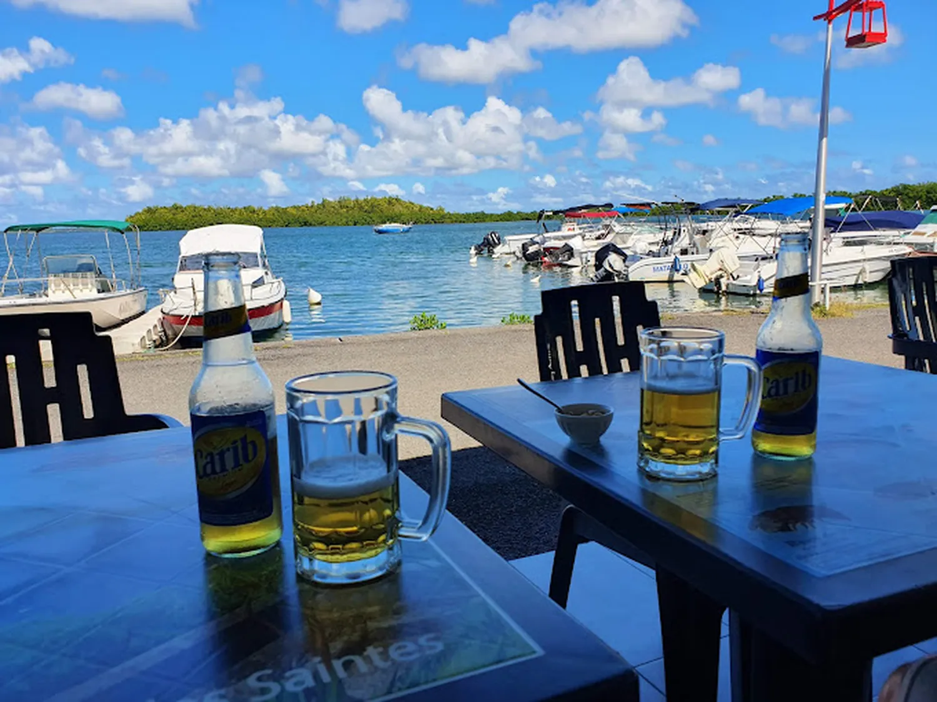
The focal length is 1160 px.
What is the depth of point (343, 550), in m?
0.820
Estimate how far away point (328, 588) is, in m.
0.820
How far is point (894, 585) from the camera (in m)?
0.821
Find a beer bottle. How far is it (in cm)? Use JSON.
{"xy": [233, 425], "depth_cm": 83.1}
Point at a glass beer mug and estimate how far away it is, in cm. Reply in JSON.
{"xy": [353, 475], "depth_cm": 82.1}
